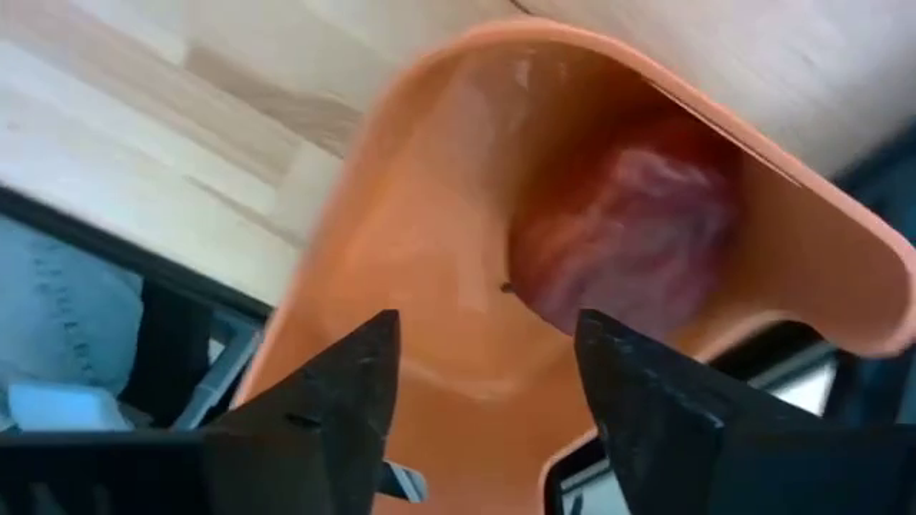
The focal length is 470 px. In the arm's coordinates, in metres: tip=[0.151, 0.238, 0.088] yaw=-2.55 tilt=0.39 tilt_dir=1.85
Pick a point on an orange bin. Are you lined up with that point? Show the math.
Orange bin: pixel (504, 95)
Going straight down, the gripper lands at: (515, 160)
Offset right in the image ≈ -0.006 m
Offset up in the image ≈ 0.023 m
Image right, in the arm's axes = (cos(yaw), sin(yaw)) = (cos(-2.55), sin(-2.55)) = (-0.830, -0.558)
Image up, in the arm's axes = (-sin(yaw), cos(yaw)) = (0.558, -0.830)
Move = offset right × image right + offset up × image up = -0.006 × (-0.830, -0.558) + 0.023 × (0.558, -0.830) = (0.018, -0.016) m
Goal = tip + move = (0.151, 0.238) + (0.018, -0.016) = (0.169, 0.222) m
Distance to move = √(0.018² + (-0.016)²) = 0.024 m
Lined up (within 0.02 m)? 0.024 ≥ 0.02, so no
